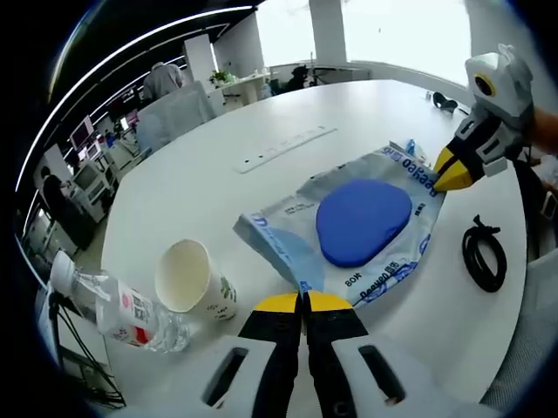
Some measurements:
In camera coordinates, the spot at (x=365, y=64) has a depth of 1.8 m.
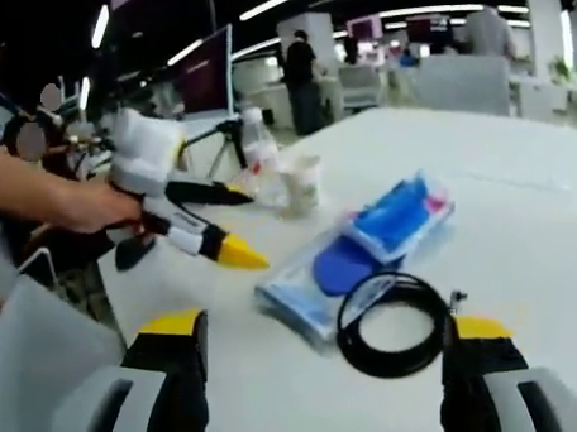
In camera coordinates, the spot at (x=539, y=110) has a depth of 1.7 m.
